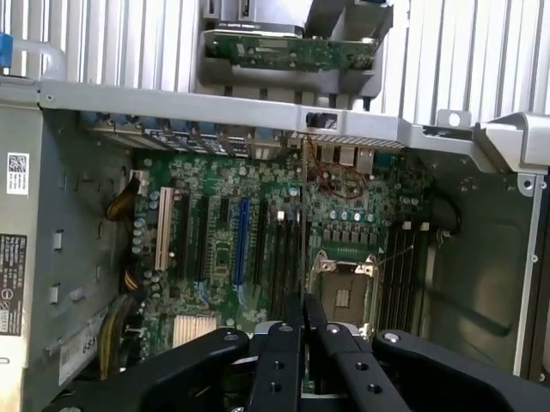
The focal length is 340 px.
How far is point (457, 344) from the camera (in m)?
0.315
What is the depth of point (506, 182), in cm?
26.0
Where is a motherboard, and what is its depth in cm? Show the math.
Position in the image: (218, 227)
Opposite edges: (132, 254), (385, 253)
Size in the image = sqrt((385 - 132)^2 + (254 - 253)^2) = 253 px
Physical size ≈ 27.6 cm
Depth = focal length * physical size / size in the image = 340 * 27.6 / 253 = 37.1 cm
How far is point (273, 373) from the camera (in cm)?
8.2
